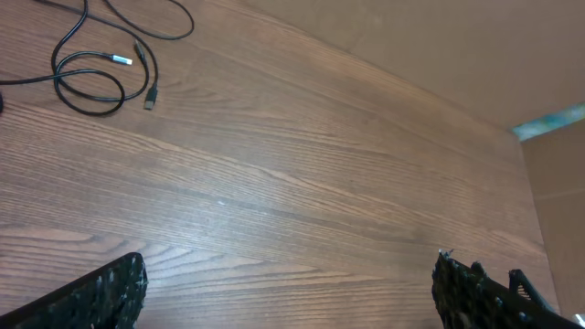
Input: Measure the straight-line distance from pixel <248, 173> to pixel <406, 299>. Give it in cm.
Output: 41.3 cm
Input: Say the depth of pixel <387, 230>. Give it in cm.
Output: 63.8 cm
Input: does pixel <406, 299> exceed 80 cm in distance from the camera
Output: no
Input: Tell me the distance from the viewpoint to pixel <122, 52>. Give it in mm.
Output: 502 mm
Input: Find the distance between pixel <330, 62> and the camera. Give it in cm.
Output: 72.4 cm
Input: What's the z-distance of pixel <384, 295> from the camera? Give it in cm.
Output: 58.5 cm
